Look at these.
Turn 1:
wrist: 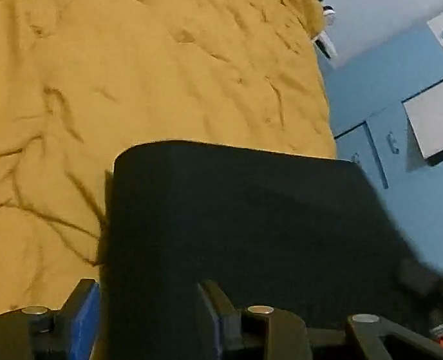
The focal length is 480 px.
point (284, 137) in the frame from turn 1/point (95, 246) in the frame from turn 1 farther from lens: point (284, 137) in the frame from turn 1
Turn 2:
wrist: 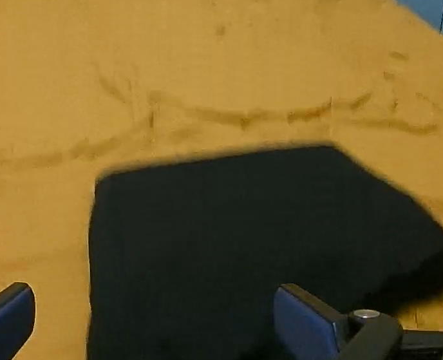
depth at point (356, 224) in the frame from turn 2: 0.336 meters
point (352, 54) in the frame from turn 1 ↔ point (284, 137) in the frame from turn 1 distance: 1.714 meters
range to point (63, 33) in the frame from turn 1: 0.389 meters
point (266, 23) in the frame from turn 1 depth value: 0.975 meters
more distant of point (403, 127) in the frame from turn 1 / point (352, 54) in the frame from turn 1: point (352, 54) in the frame from turn 1
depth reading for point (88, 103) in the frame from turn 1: 0.376 meters
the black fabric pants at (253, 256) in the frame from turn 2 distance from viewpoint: 0.312 meters
